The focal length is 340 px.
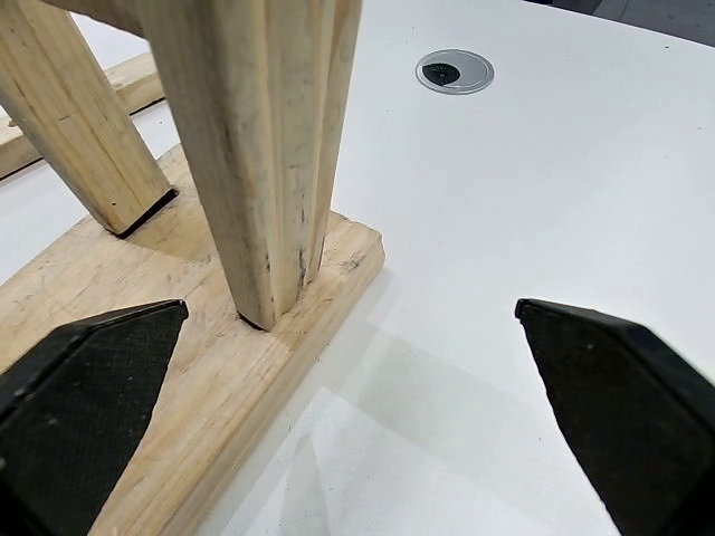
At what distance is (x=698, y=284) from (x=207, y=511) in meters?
0.25

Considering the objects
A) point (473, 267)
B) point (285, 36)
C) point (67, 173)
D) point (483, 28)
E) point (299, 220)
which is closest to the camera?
point (285, 36)

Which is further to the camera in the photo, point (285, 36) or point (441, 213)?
point (441, 213)

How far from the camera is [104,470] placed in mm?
66

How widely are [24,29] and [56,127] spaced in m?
0.03

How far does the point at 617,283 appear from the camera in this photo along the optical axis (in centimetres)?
17.5

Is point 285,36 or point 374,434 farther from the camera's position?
point 374,434

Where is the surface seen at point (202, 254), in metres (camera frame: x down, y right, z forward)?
(-0.016, -0.071, 0.159)

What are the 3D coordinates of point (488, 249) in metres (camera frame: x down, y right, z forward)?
(-0.022, 0.075, 0.188)

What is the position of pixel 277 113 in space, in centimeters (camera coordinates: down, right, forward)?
(-3.7, -1.6, 7.2)

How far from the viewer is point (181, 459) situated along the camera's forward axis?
115 mm

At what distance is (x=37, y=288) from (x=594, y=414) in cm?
21.0

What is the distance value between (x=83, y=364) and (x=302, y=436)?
0.325 feet

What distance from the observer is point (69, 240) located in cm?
16.5

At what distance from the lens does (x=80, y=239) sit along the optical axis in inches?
6.50

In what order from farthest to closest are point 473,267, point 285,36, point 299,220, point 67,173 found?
1. point 473,267
2. point 67,173
3. point 299,220
4. point 285,36

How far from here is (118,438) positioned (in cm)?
7.0

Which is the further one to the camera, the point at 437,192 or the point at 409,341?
the point at 437,192

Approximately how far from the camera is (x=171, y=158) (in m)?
0.19

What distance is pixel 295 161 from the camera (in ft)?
0.28

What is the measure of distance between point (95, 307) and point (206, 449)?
3.24 inches

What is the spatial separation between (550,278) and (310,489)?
15.3 centimetres

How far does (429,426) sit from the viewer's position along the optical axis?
0.14 meters
